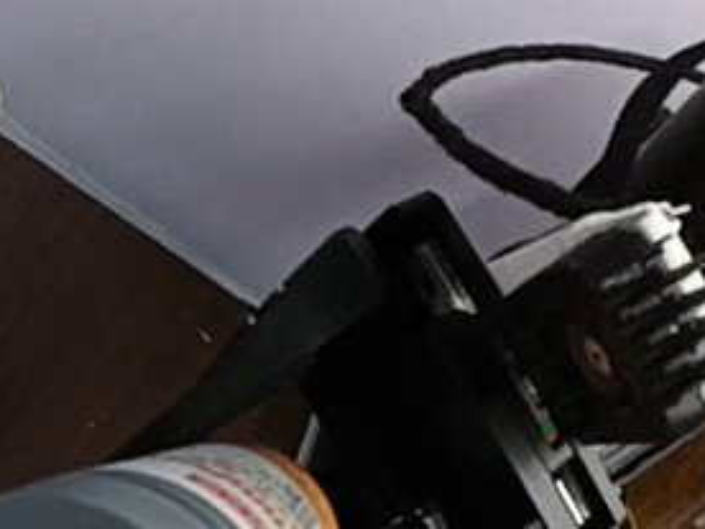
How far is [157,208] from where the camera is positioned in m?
0.780

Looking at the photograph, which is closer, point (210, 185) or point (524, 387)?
point (524, 387)

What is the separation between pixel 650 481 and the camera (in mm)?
855

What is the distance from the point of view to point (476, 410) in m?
0.195

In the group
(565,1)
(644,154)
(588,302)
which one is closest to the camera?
(588,302)

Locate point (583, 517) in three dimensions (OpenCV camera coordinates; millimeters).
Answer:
(58, 61, 202)

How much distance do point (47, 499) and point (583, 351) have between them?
94mm

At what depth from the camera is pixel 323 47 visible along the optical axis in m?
0.684

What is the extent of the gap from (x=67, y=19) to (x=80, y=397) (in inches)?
13.61

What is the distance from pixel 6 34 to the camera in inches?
28.34

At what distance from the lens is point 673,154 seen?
0.736 ft

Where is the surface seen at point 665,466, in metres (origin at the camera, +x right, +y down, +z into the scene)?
(0.330, 0.203, 0.844)

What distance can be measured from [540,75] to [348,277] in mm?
519

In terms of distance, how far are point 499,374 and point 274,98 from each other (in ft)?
1.790

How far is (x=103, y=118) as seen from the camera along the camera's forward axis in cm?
74.4

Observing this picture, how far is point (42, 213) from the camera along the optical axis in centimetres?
65.3

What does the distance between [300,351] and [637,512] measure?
77.3 centimetres

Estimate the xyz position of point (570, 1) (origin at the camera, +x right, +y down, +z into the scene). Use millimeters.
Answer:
(167, -204, 630)

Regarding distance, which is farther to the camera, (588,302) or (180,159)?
(180,159)

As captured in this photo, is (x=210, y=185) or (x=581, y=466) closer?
(x=581, y=466)

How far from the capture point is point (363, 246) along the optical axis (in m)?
0.197

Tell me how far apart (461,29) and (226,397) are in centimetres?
53.2

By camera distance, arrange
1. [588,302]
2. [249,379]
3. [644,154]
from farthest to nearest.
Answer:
[644,154] > [249,379] > [588,302]
